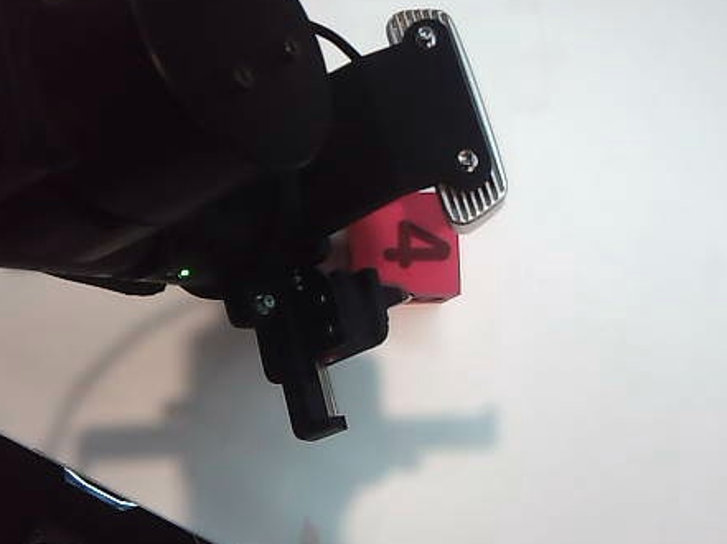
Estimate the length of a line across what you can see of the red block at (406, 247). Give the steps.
Physical size ~ 5.1 cm
Endpoints: (350, 247), (457, 247)
Apparent size = 457 - 350 = 107 px
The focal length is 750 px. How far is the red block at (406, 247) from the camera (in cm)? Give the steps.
Depth = focal length * physical size / apparent size = 750 * 5.1 / 107 = 35.7 cm
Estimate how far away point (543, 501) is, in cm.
39.9
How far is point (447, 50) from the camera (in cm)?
24.0
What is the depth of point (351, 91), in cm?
24.3
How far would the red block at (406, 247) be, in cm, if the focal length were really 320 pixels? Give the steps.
Depth = focal length * physical size / apparent size = 320 * 5.1 / 107 = 15.3 cm
